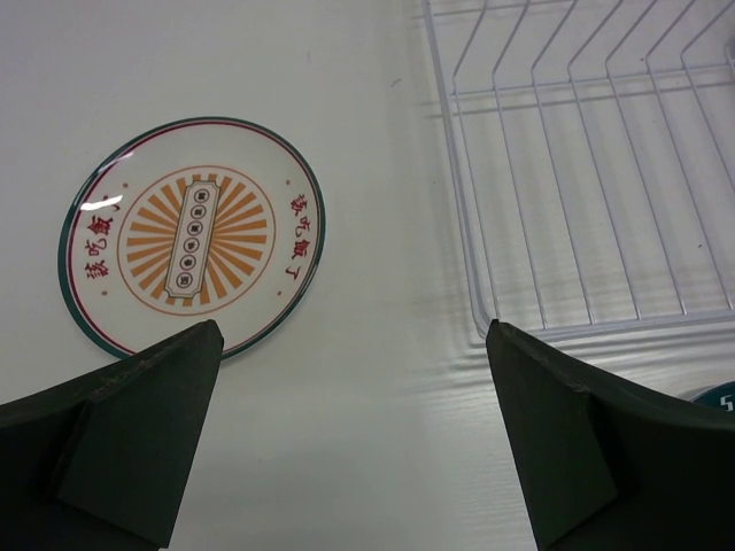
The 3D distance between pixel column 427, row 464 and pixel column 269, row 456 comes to 0.104 m.
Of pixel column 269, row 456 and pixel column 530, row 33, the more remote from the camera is pixel column 530, row 33.
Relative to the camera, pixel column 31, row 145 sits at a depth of 0.390 m.
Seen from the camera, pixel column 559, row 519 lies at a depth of 0.094 m.
